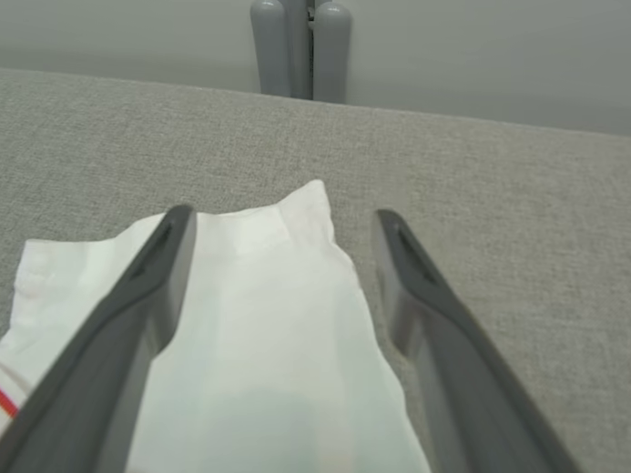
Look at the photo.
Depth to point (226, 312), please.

16.0 cm.

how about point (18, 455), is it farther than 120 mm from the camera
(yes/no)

No.

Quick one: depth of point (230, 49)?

51.3 cm.

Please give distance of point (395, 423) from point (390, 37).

42.6 cm.

